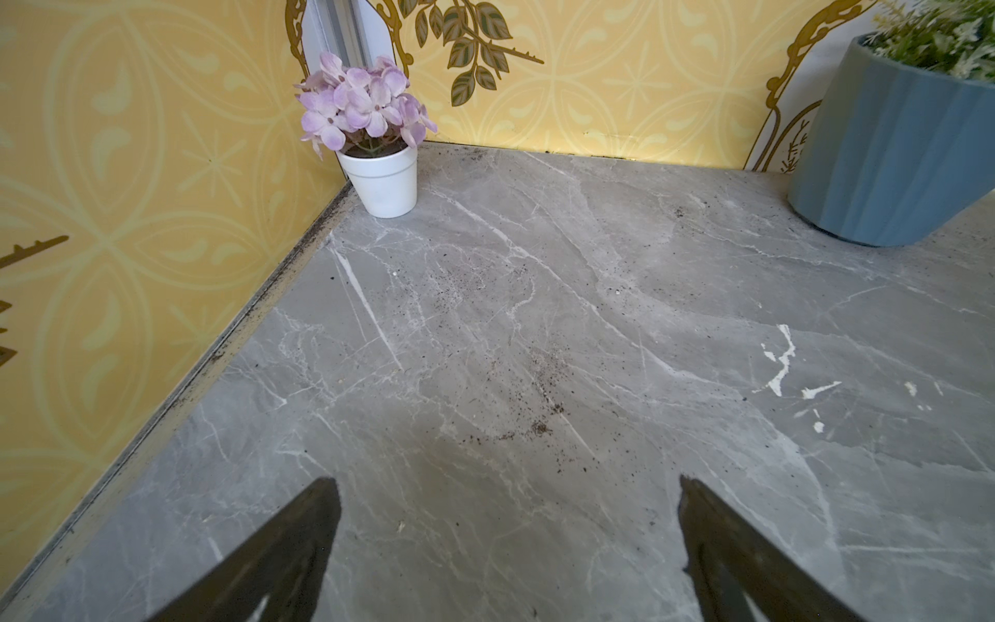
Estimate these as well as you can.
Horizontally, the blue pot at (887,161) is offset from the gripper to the right.
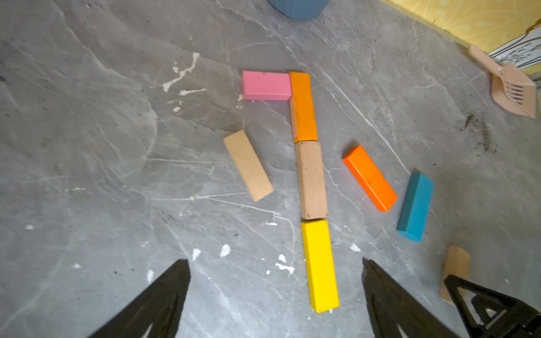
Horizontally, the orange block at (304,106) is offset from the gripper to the right.
